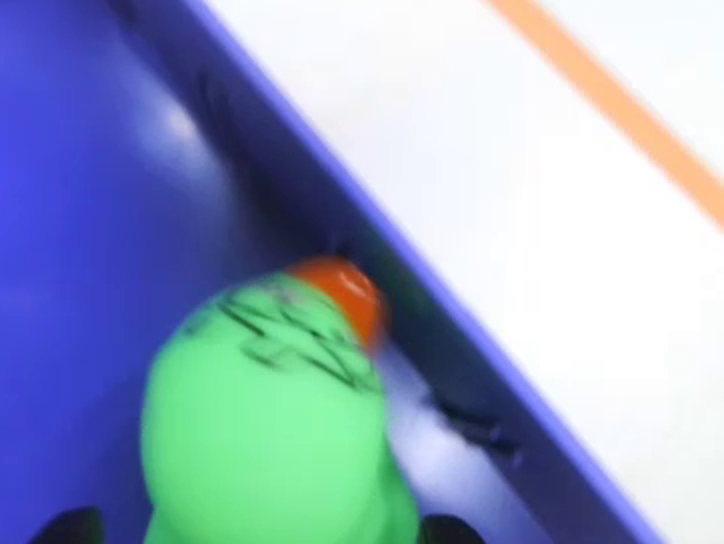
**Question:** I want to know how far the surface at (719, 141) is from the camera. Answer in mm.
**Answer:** 198 mm

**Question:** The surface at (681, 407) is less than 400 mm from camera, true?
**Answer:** Yes

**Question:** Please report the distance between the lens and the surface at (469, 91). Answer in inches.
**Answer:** 7.8 in

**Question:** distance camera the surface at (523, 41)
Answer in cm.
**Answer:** 20.5 cm

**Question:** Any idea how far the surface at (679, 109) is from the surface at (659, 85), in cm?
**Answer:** 0.9 cm

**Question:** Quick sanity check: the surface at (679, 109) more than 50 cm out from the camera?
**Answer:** No

